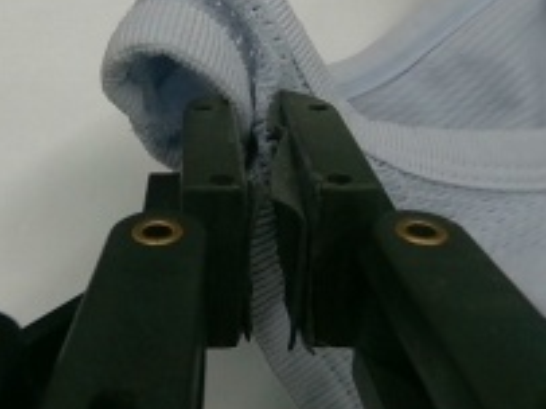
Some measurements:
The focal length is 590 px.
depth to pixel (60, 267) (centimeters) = 15
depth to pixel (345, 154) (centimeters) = 9
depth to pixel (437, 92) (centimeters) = 17
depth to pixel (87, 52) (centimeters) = 19
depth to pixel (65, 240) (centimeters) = 16
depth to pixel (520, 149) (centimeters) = 15
